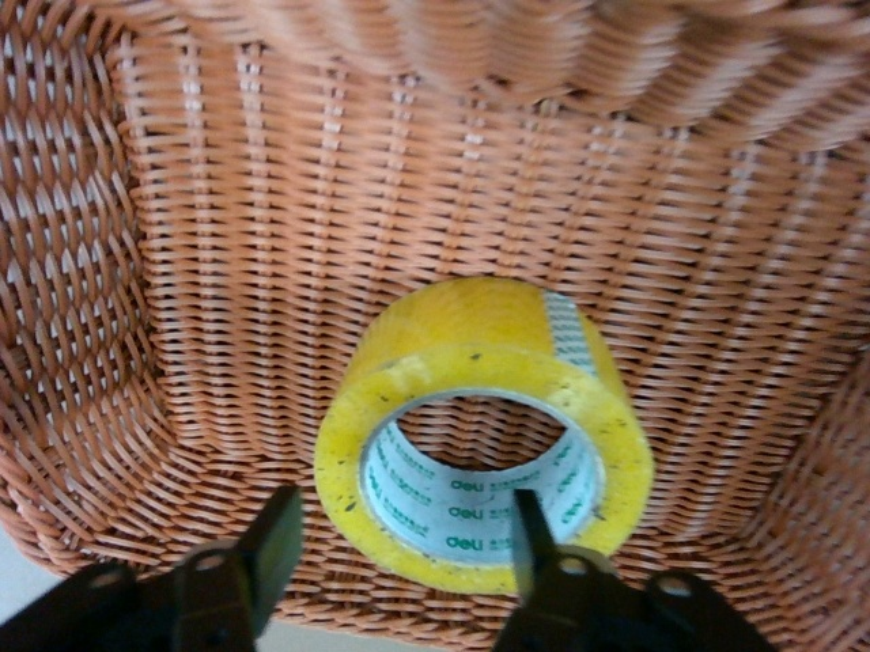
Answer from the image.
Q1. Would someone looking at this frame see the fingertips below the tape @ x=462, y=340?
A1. Yes.

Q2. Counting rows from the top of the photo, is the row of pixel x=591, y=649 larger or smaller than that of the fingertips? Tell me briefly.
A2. The row number is larger for pixel x=591, y=649.

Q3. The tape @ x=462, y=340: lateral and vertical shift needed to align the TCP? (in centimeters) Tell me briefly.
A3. Move 2 cm to the right and 6 cm up.

